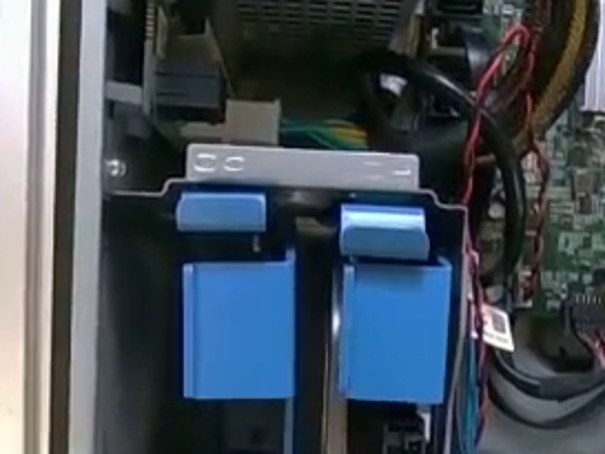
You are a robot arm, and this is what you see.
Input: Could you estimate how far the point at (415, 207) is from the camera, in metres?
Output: I'd estimate 0.171 metres.
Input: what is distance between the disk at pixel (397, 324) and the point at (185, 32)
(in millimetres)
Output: Estimated: 82 millimetres.
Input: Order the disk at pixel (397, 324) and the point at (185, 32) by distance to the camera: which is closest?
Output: The disk at pixel (397, 324) is closest.
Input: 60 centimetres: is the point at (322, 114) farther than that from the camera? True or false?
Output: false
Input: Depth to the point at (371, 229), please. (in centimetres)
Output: 16.6 centimetres, roughly.
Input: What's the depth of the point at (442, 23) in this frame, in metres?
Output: That's 0.304 metres.
